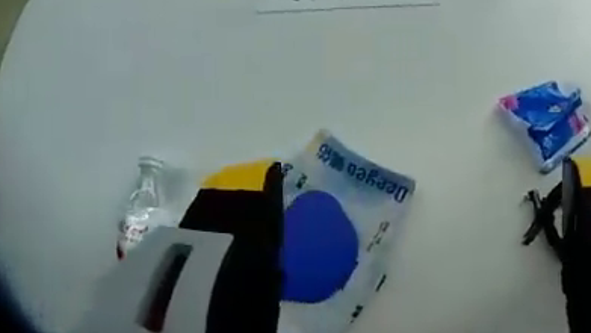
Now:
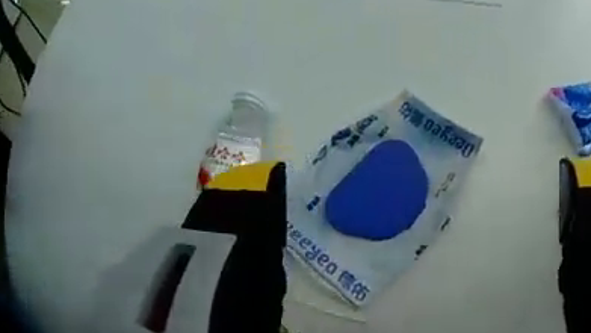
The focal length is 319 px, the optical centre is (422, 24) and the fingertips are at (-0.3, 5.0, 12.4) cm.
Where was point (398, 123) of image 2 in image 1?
[316, 170]
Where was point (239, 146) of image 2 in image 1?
[144, 219]
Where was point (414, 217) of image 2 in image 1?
[347, 275]
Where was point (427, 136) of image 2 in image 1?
[351, 182]
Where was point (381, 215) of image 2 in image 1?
[311, 275]
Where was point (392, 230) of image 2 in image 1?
[324, 291]
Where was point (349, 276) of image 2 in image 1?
out of view
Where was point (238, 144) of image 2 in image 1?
[143, 218]
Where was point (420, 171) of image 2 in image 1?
[347, 224]
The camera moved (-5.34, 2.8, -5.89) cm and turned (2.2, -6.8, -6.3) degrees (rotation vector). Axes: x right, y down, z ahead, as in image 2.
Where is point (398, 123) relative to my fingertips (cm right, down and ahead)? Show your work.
Match in image 1: (316, 170)
Lens distortion: too large to triangulate
Estimated depth ≈ 31.9 cm
Right of the camera ≈ -2.5 cm
Down from the camera ≈ 10.3 cm
Offset = (right, down, depth) - fingertips = (-2.5, 10.3, 31.9) - (-0.3, 5.0, 12.4) = (-2.2, 5.3, 19.5) cm
Between the fingers? no
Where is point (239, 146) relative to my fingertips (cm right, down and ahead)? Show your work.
Match in image 1: (144, 219)
Lens distortion: too large to triangulate
Estimated depth ≈ 20.2 cm
Right of the camera ≈ -14.0 cm
Down from the camera ≈ 9.3 cm
Offset = (right, down, depth) - fingertips = (-14.0, 9.3, 20.2) - (-0.3, 5.0, 12.4) = (-13.7, 4.3, 7.8) cm
Between the fingers? no
